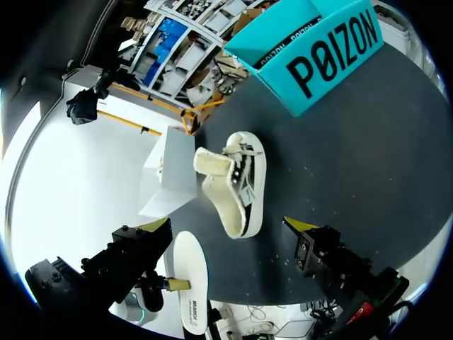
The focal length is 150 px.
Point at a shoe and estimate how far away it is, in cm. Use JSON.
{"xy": [241, 188], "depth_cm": 29.1}
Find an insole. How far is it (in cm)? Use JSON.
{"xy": [192, 287], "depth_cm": 21.6}
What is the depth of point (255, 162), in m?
0.324
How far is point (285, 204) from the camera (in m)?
0.281
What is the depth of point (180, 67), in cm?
182.7
